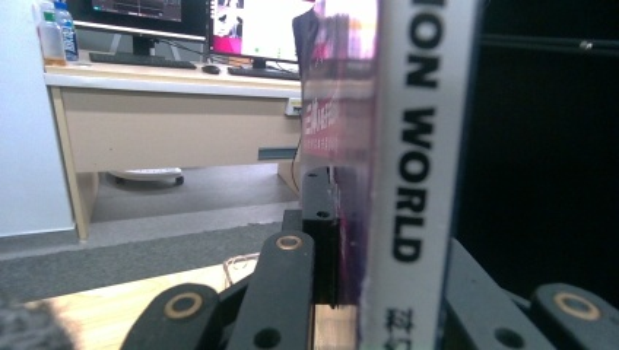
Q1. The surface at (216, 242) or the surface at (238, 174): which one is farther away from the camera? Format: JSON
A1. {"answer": "surface at (238, 174)"}

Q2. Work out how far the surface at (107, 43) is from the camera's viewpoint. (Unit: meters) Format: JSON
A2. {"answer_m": 1.70}

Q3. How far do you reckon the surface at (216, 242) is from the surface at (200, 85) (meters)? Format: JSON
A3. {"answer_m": 0.73}

